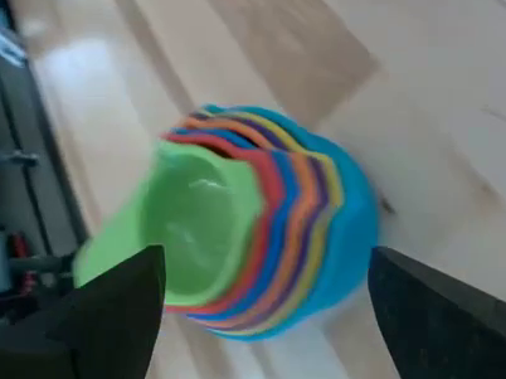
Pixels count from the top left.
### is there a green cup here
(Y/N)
Y

